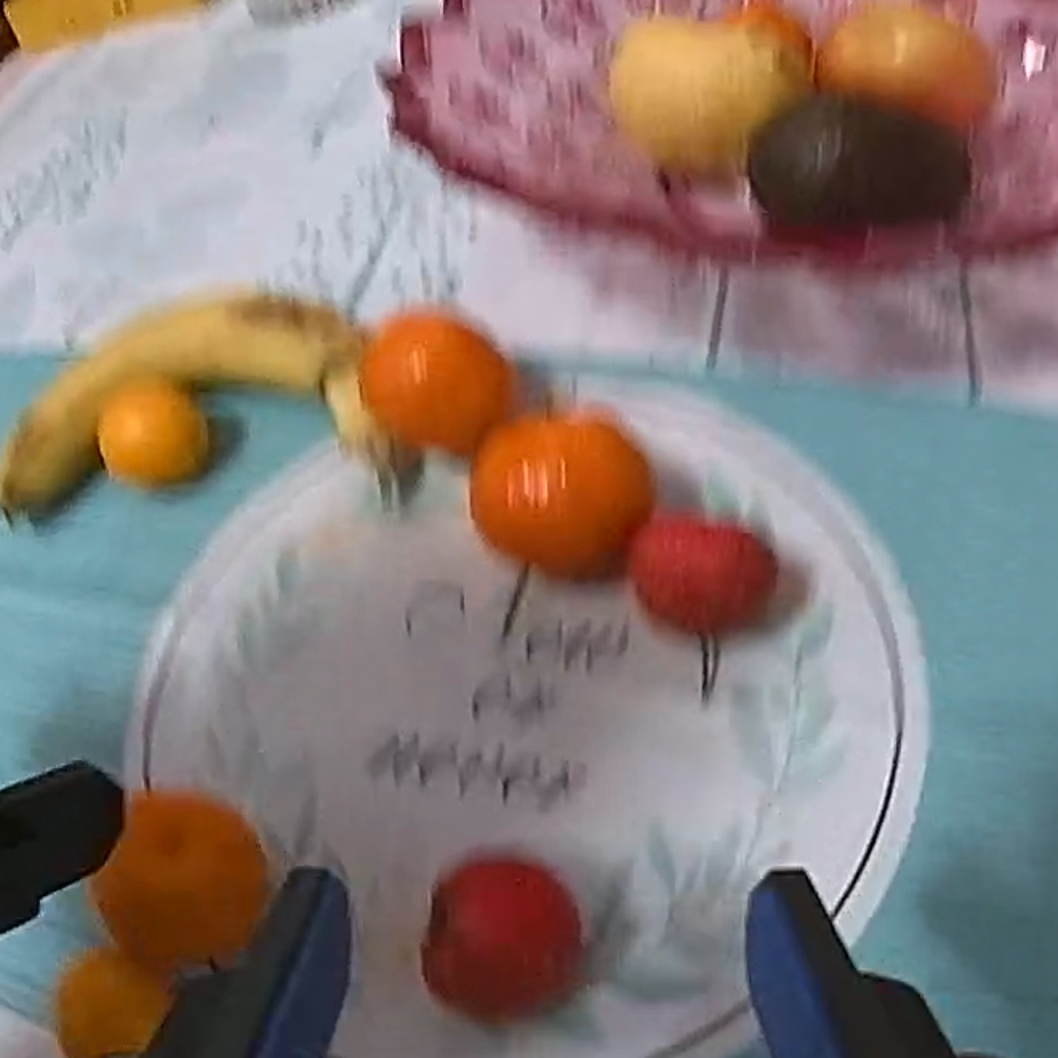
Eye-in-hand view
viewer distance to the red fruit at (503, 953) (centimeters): 17.8
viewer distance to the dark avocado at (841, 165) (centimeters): 26.0
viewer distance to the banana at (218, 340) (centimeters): 28.8
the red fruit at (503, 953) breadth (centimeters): 3.1
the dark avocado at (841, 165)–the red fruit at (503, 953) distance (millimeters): 237
